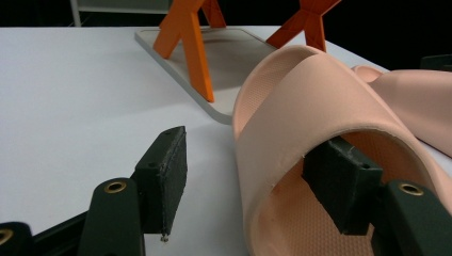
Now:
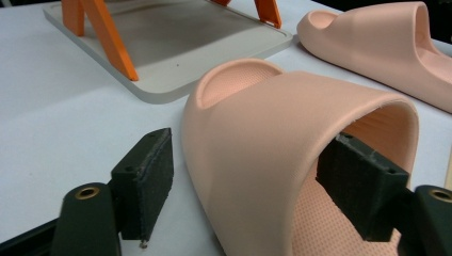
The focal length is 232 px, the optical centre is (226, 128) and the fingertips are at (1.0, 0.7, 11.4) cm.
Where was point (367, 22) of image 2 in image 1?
[411, 84]
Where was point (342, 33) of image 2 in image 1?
[386, 89]
